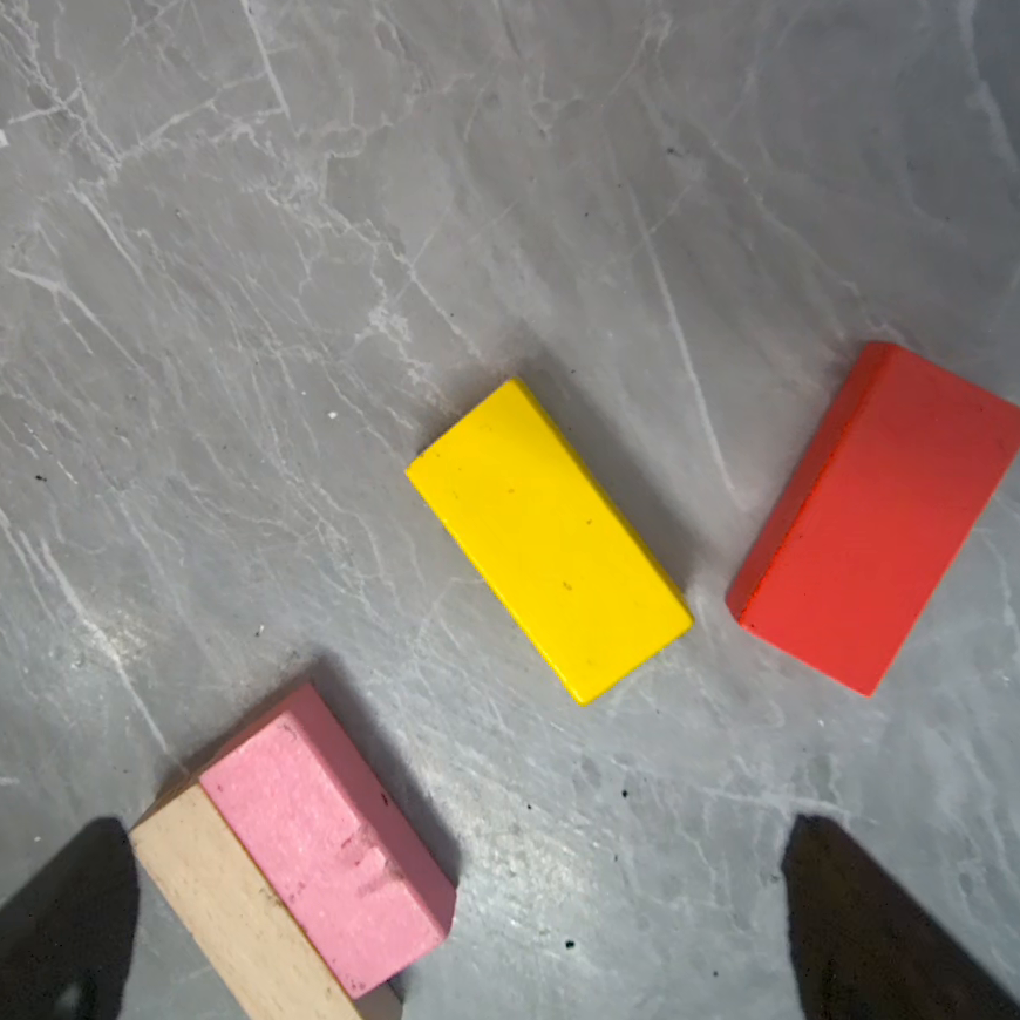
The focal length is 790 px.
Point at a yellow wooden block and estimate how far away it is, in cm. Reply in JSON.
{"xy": [558, 555], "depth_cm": 16.3}
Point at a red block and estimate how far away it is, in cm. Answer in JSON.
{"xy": [918, 442], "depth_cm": 15.2}
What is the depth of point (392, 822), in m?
0.185
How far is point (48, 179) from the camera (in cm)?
18.7
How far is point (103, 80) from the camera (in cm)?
18.2
